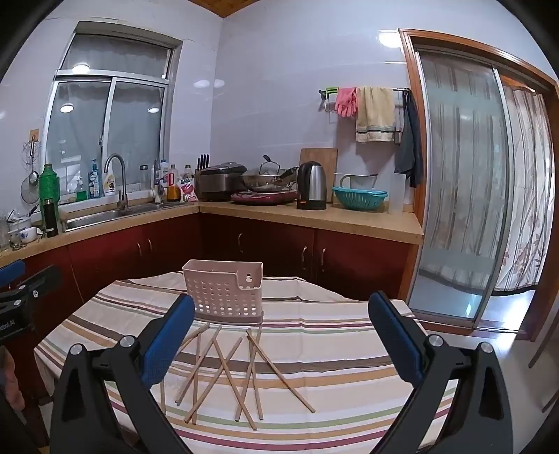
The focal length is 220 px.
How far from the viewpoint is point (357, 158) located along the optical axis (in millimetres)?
1205

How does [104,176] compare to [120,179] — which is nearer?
[104,176]

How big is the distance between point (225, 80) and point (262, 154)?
926 mm

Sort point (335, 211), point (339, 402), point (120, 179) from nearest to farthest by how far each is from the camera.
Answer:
1. point (339, 402)
2. point (335, 211)
3. point (120, 179)

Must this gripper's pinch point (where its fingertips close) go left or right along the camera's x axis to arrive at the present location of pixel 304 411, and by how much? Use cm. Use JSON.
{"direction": "right", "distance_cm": 3.8}

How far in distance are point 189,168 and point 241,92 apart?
0.810 meters

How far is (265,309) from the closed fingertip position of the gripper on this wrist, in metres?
0.462

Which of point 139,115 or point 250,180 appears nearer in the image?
point 250,180

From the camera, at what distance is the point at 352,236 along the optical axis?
2.522ft

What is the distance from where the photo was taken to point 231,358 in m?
0.382

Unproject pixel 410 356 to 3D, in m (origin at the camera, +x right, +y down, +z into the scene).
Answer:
(0.053, 0.049, 0.065)

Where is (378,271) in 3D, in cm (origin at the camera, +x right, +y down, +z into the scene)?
(37.1, 13.5, 74.3)

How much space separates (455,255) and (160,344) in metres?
1.761

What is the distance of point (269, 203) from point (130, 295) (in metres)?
0.801

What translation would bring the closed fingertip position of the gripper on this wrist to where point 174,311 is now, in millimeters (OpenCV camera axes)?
(-53, 0, -39)

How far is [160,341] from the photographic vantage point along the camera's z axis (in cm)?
7.3

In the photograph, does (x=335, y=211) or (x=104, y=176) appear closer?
(x=335, y=211)

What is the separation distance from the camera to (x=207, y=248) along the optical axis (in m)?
1.238

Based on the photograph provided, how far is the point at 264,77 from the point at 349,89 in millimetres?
764

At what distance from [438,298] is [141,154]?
268.6 cm

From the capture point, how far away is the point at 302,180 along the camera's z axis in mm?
979

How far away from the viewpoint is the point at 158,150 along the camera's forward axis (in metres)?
1.540

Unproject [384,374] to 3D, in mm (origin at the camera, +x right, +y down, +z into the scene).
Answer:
(206, 275, 322)

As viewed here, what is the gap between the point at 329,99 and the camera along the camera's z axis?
115.9cm

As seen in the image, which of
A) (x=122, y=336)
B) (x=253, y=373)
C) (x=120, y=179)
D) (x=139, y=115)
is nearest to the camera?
(x=253, y=373)

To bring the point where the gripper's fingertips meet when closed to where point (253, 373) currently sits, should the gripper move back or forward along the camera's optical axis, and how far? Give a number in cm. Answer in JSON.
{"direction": "forward", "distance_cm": 21.4}

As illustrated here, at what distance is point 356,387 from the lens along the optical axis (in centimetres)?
30.4
